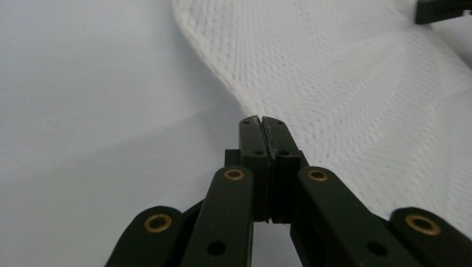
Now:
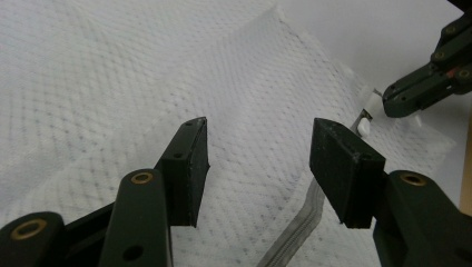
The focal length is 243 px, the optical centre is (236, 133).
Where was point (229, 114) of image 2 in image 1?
[446, 160]
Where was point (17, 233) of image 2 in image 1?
on the gripper
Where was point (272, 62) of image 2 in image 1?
[471, 127]
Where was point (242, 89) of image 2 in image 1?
[452, 142]
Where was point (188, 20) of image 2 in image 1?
[409, 72]
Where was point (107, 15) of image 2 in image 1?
[359, 51]
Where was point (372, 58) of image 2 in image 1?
out of view
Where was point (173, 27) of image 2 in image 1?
[400, 74]
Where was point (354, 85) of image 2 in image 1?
out of view
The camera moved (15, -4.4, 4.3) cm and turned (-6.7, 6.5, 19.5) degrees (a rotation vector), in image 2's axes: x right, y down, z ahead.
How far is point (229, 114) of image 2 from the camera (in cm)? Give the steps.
Match in image 1: (446, 160)
Lens distortion: small
With the camera's turn undone = (446, 160) rotated by (6.7, -6.5, -19.5) degrees = (397, 69)
Disparity in x = 397 − 229 = 168 px
Pixels from centre = 397 − 236 = 161 px
Depth = (focal length × move right − pixels from centre × move ahead) ÷ disparity = (243 × 15 − 161 × 4.3) ÷ 168 = (3645 − 692.3) ÷ 168 = 2952.7 ÷ 168 = 17.6 cm
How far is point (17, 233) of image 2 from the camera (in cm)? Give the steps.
Match in image 1: it moves with the camera, so can't triangulate
Depth by eye ≈ 5.4 cm
